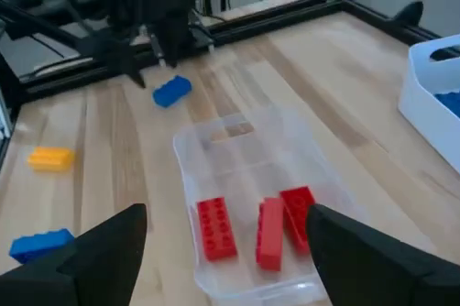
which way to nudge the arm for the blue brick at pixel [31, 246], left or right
left

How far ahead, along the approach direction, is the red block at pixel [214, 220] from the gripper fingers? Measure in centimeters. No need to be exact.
18 centimetres

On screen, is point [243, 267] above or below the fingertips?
below

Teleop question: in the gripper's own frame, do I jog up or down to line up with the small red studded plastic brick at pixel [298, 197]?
down

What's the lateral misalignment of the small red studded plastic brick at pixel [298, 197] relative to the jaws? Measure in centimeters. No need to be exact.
9 centimetres to the right

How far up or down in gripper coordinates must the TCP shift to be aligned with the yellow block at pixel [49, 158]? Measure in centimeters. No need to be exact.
9 centimetres down

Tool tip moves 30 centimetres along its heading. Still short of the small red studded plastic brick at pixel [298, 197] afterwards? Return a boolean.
false

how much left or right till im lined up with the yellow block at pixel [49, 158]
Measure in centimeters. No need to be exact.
23 centimetres to the left

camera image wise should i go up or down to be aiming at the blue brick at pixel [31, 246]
down

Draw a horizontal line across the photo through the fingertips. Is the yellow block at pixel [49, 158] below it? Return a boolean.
false

